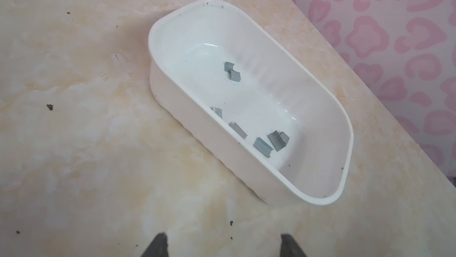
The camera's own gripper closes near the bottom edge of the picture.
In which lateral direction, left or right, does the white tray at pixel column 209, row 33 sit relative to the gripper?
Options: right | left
left

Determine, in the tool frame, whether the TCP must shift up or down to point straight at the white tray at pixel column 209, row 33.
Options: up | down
up

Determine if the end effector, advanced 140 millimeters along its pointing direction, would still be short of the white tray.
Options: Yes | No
Yes

